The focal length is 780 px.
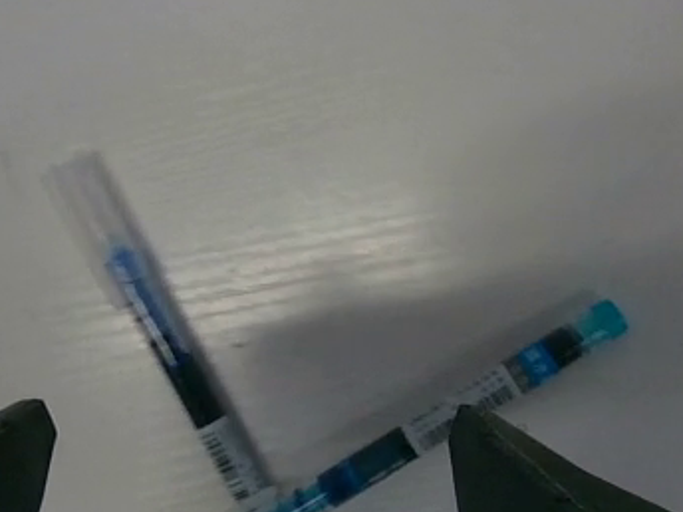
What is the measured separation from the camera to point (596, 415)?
19.7 centimetres

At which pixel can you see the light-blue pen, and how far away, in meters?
(372, 461), 0.194 meters

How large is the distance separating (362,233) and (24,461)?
0.104 m

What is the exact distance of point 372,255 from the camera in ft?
0.675

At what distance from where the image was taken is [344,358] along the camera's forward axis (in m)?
0.207

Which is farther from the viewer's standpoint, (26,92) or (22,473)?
(26,92)

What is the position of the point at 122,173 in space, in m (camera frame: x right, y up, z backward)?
(-0.062, 0.023, -0.217)

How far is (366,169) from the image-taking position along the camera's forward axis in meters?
0.205

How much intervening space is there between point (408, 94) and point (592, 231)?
57 millimetres

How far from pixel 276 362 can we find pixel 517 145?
0.083 m

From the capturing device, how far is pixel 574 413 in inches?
7.78

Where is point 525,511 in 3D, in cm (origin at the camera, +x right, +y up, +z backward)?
(2.5, -3.6, -10.8)

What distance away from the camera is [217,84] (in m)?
0.212

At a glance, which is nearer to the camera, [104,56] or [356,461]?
[356,461]

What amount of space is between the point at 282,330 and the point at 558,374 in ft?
0.235

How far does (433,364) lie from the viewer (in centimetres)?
20.3

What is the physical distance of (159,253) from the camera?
21.5cm

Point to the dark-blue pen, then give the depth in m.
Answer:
[171,342], 0.210 m

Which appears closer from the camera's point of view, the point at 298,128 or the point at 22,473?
the point at 22,473
